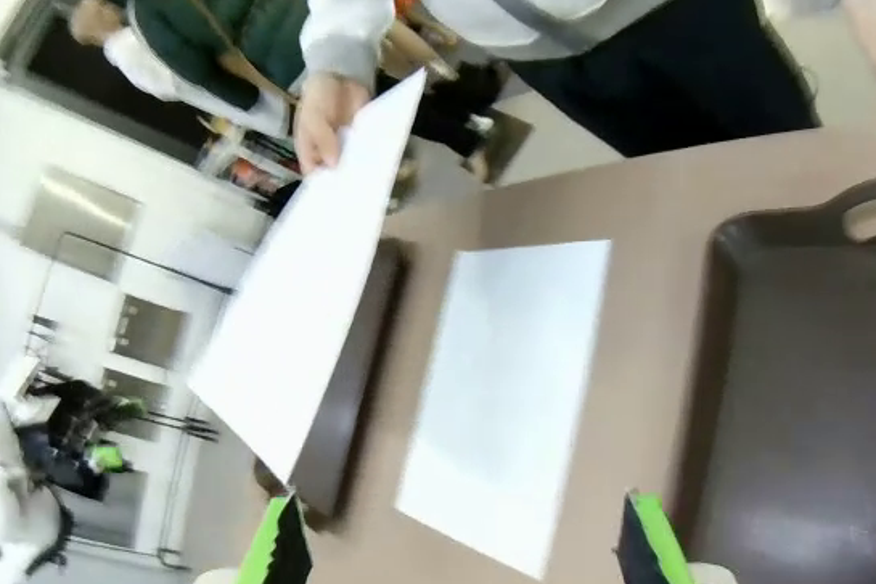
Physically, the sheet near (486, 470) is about 12in in length.
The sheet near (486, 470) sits 21in from the camera.
